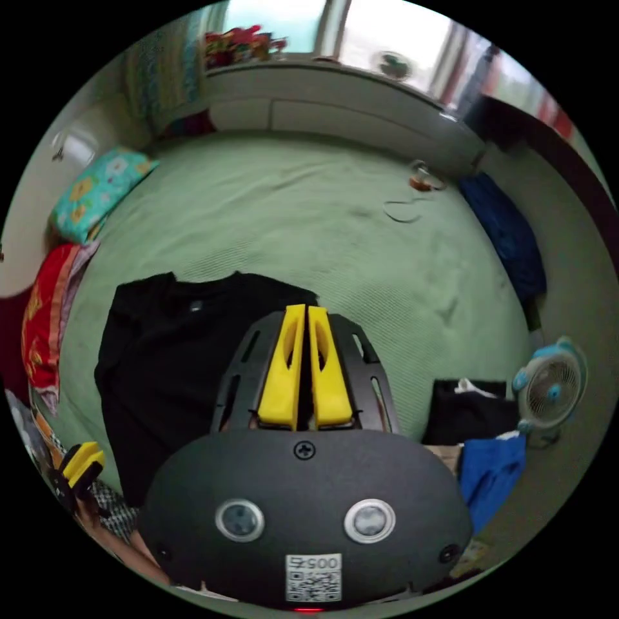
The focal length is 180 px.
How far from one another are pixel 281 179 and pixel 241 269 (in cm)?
42.2

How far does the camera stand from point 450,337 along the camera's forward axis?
38.3 centimetres

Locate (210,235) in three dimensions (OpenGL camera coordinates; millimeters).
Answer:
(-269, 208, -404)

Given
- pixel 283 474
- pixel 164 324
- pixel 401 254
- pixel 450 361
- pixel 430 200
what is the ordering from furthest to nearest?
pixel 430 200
pixel 401 254
pixel 450 361
pixel 164 324
pixel 283 474

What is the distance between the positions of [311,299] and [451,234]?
664 millimetres

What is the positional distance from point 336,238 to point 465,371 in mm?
497

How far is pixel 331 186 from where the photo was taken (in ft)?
1.827

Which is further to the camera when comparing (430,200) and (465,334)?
(430,200)

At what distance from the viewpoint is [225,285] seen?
344 millimetres

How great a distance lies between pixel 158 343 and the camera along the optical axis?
0.931ft

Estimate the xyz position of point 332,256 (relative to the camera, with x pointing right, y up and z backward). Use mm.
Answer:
(48, 139, -424)

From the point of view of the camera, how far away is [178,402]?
25.9 cm

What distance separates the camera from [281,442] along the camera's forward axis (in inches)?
1.83

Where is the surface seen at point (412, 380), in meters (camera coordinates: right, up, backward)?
(0.211, -0.141, -0.331)

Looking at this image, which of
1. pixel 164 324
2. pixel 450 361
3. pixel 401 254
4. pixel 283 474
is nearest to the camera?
pixel 283 474

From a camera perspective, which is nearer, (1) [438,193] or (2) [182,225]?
(2) [182,225]

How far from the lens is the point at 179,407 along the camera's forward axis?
0.844 feet

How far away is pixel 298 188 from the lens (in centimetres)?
53.0

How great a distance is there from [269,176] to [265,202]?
179mm

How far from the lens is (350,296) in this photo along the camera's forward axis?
385 mm

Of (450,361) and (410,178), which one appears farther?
(410,178)

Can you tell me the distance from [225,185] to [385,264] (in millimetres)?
595

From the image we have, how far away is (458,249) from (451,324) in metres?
0.347
